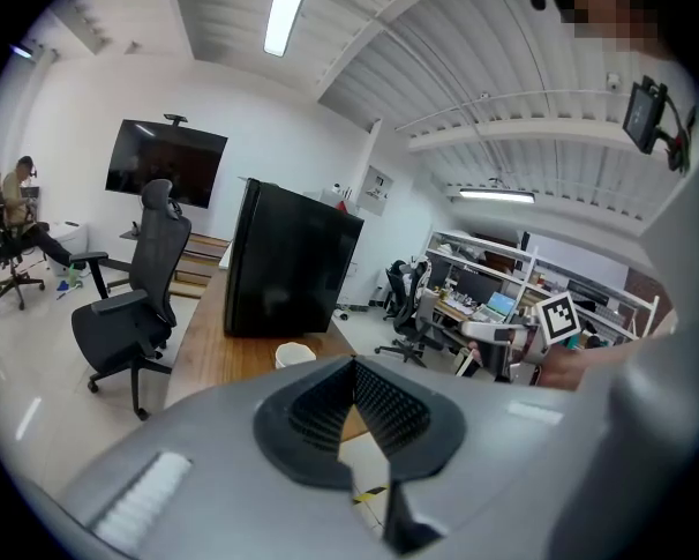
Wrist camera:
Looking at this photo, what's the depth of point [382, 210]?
approximately 7.9 ft
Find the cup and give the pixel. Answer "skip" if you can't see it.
[294, 356]
